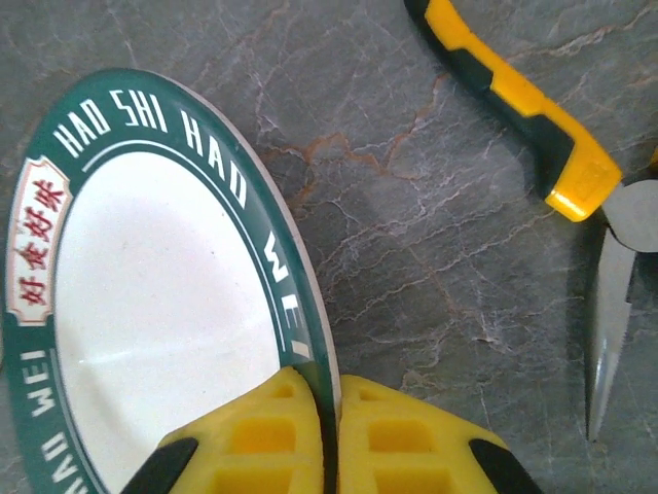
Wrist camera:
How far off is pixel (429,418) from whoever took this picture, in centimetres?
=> 7.0 cm.
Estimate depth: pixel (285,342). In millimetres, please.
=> 94 mm.
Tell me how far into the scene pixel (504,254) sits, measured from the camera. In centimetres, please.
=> 12.0 cm.
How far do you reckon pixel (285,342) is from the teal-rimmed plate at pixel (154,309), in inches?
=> 3.0 in.
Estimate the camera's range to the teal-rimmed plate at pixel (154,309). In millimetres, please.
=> 147 mm.
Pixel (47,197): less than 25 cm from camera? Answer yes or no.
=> Yes.
